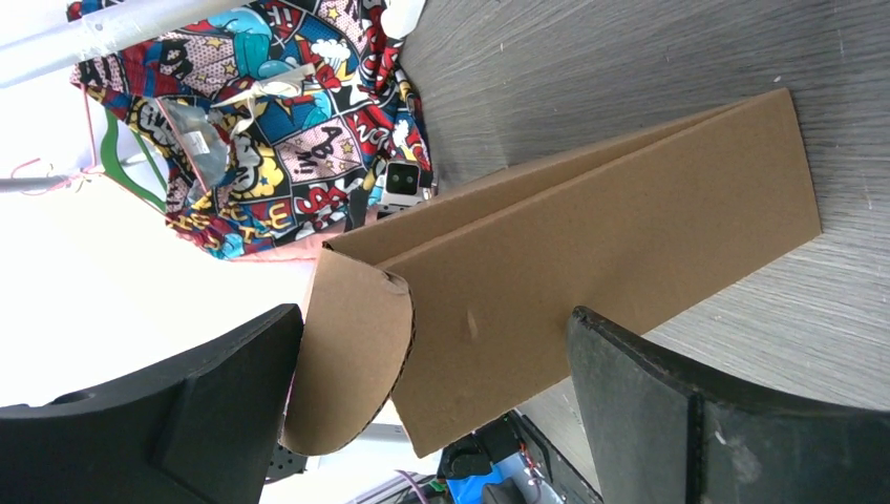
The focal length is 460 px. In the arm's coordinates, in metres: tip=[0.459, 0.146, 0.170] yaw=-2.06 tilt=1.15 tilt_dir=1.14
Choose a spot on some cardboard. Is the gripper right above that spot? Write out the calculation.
Cardboard: pixel (616, 228)
Where the gripper would land: (776, 178)
Offset right in the image: about 0.006 m, ignoring height (the point only appears left of the landing spot because of the viewpoint)
Offset up in the image: about 0.019 m, ignoring height (the point only appears below the landing spot because of the viewpoint)
Image right, in the arm's axes = (cos(yaw), sin(yaw)) = (cos(-2.06), sin(-2.06)) = (-0.470, -0.883)
Image up, in the arm's axes = (-sin(yaw), cos(yaw)) = (0.883, -0.470)
Move = offset right * image right + offset up * image up = 0.006 * (-0.470, -0.883) + 0.019 * (0.883, -0.470) = (0.014, -0.014) m
Target = tip + move = (0.459, 0.146) + (0.014, -0.014) = (0.473, 0.132) m
Distance to move = sqrt(0.014^2 + (-0.014)^2) = 0.01980 m
Lined up (within 0.02 m)? 0.01980 < 0.02, so yes
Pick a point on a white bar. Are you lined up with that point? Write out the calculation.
White bar: pixel (26, 65)
Where the gripper would land: (776, 178)
Offset right in the image: about -0.283 m
Offset up in the image: about -0.025 m, ignoring height (the point only appears above the landing spot because of the viewpoint)
Image right, in the arm's axes = (cos(yaw), sin(yaw)) = (cos(-2.06), sin(-2.06)) = (-0.470, -0.883)
Image up, in the arm's axes = (-sin(yaw), cos(yaw)) = (0.883, -0.470)
Move = offset right * image right + offset up * image up = -0.283 * (-0.470, -0.883) + (-0.025) * (0.883, -0.470) = (0.111, 0.262) m
Target = tip + move = (0.459, 0.146) + (0.111, 0.262) = (0.570, 0.408) m
Distance to move = sqrt(0.111^2 + 0.262^2) = 0.285 m
Lined up (within 0.02 m)? 0.285 >= 0.02, so no
